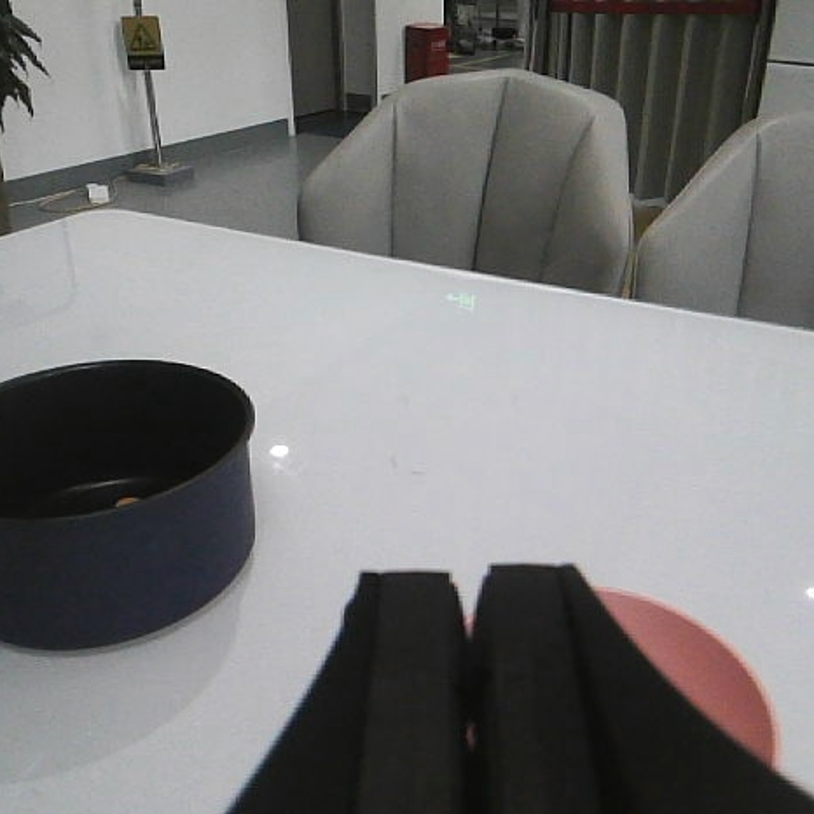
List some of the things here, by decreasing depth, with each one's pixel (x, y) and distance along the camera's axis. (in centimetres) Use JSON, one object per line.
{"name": "beige armchair", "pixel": [507, 173], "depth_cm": 121.9}
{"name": "pink plate", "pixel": [697, 662], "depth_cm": 36.8}

